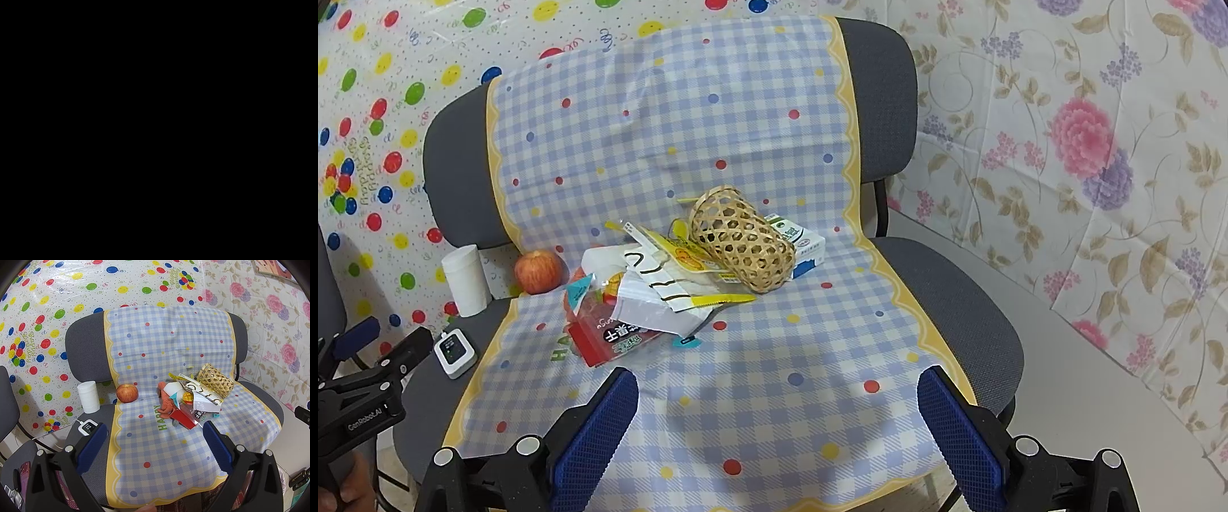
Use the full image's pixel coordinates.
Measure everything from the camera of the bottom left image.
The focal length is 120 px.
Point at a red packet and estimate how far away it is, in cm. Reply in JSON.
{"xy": [183, 419], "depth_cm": 29.7}
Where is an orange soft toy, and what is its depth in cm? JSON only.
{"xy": [165, 399], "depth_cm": 34.7}
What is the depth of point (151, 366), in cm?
43.9
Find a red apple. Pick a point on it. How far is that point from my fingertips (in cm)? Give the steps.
Where the fingertips would meet: pixel (154, 422), depth ≈ 13.1 cm
Red apple: pixel (127, 393), depth ≈ 42.0 cm
Ahead = object depth - fingertip depth = 42.0 - 13.1 = 28.9 cm
Right of the fingertips ≈ -9.6 cm
Down from the fingertips ≈ -2.5 cm
Total distance = √(ahead² + right² + down²) = √(28.9² + (-9.6)² + (-2.5)²) = 30.6 cm
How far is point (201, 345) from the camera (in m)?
0.45
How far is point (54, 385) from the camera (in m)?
0.44
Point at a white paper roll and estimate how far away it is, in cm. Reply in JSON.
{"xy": [88, 396], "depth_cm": 37.3}
